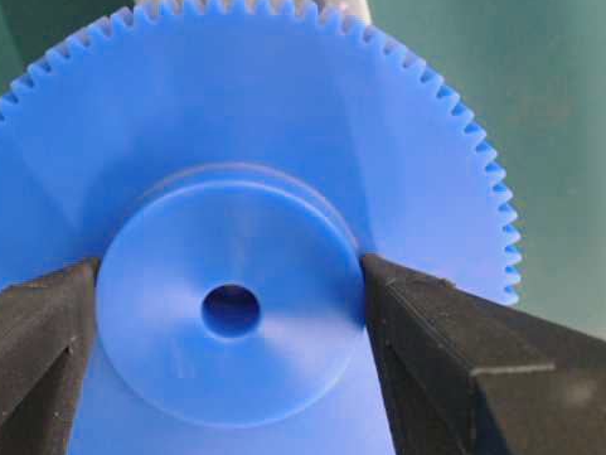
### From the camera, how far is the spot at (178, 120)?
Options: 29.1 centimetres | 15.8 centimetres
15.8 centimetres

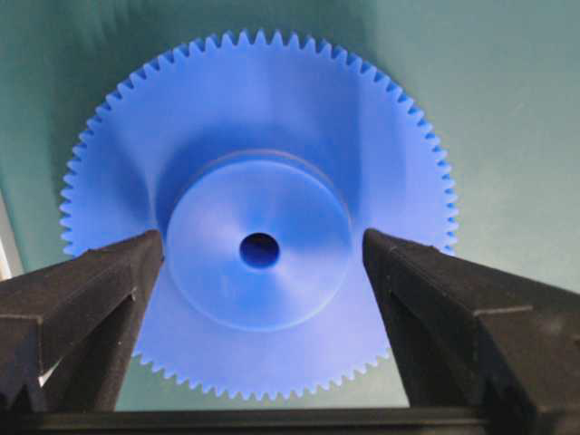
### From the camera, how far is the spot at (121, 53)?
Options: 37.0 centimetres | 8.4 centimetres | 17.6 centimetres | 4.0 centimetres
17.6 centimetres

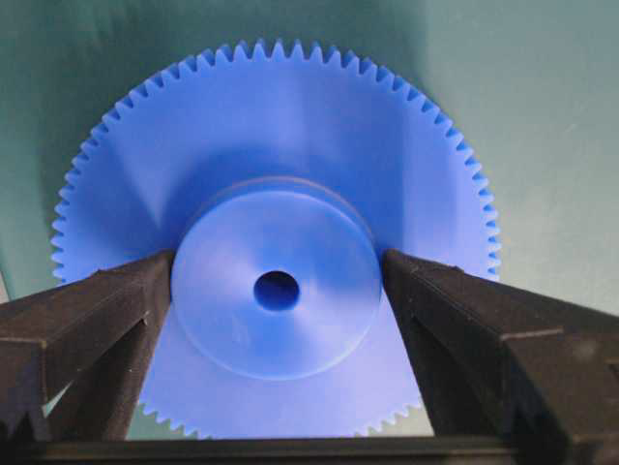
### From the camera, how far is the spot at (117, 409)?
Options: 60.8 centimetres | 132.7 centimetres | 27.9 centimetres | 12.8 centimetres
12.8 centimetres

